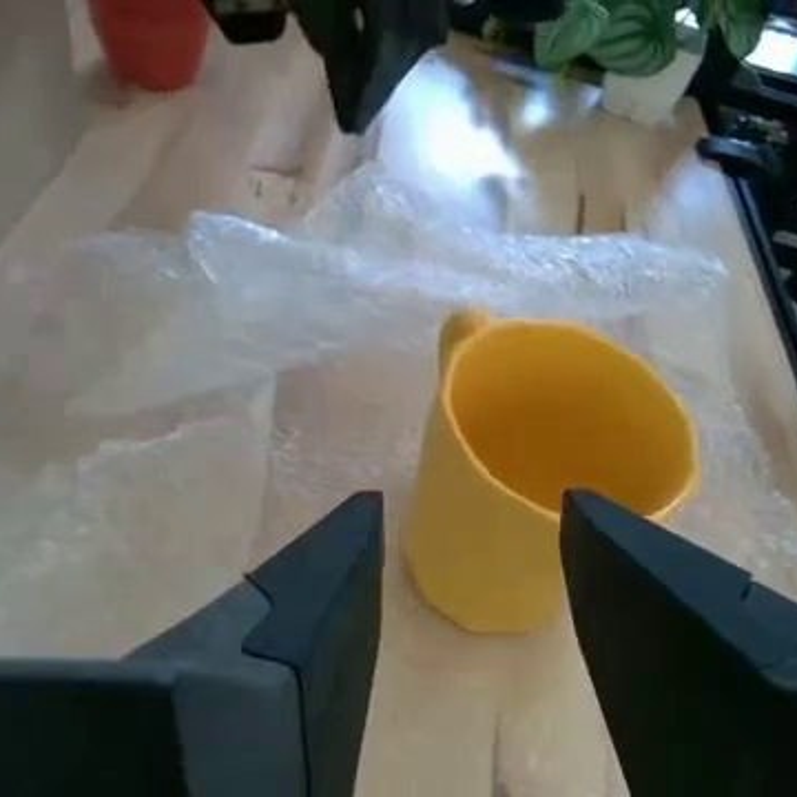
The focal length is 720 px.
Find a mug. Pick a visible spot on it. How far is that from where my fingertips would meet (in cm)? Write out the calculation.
Where the fingertips would meet: at (455, 531), depth: about 11.0 cm
Mug: at (541, 477), depth: about 30.1 cm
Forward = object depth - fingertip depth = 30.1 - 11.0 = 19.1 cm
Right of the fingertips: about 5.4 cm
Down from the fingertips: about 1.1 cm
Distance = sqrt(forward^2 + right^2 + down^2) = sqrt(19.1^2 + 5.4^2 + 1.1^2) = 19.9 cm
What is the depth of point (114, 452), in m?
0.304
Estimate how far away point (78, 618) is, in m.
0.256
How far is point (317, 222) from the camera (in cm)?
43.8
